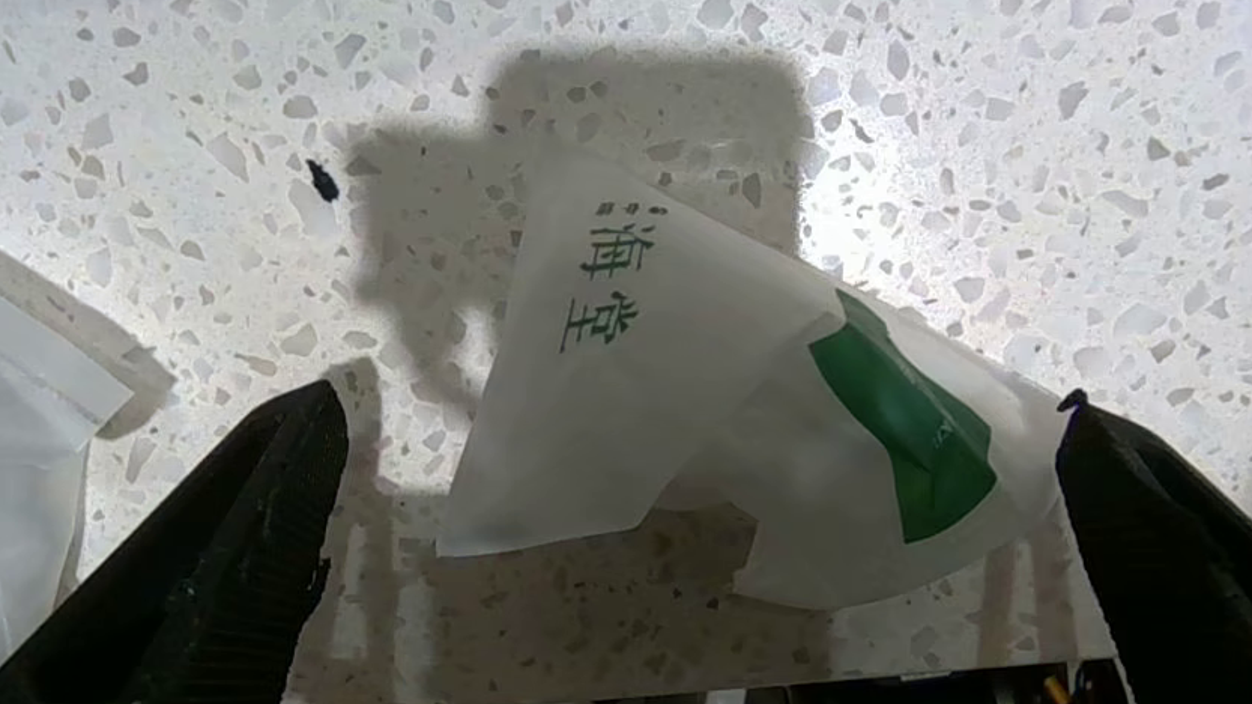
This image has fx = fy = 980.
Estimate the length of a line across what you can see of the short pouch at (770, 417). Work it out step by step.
Physical size ≈ 7.5 cm
Endpoints: (499, 350), (1059, 490)
Apparent size = √((1059 − 499)² + (490 − 350)²) = 577 px
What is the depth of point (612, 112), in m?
0.140
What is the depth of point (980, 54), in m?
0.136
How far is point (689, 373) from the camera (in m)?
0.108
